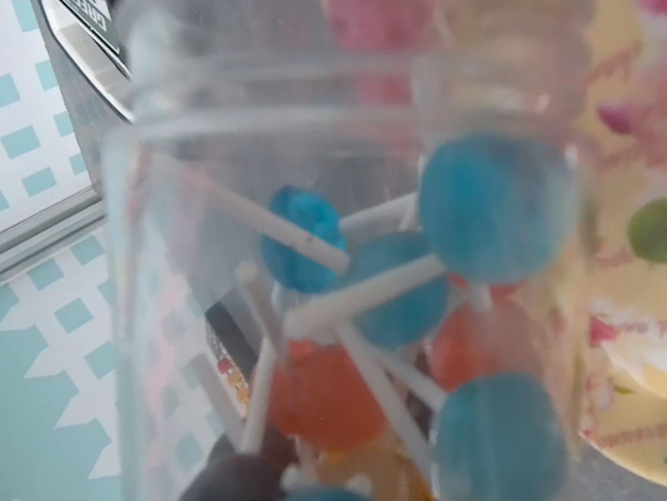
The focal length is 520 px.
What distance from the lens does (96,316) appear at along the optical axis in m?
0.585

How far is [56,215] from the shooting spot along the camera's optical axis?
0.602 metres

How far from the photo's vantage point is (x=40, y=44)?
1.476ft

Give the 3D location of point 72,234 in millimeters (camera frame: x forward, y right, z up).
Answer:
(614, -306, 17)

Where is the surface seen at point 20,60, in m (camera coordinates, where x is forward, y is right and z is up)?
(0.448, -0.264, 0.149)

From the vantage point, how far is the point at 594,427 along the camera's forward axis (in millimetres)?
122

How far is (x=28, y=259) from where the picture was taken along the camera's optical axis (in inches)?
23.26

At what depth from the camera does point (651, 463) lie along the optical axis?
11.4cm

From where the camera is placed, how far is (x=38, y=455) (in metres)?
0.510

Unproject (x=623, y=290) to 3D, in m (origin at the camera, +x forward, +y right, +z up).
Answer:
(0.113, 0.064, -0.008)

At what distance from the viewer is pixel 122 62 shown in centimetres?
24.0

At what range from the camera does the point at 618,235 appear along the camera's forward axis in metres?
0.107
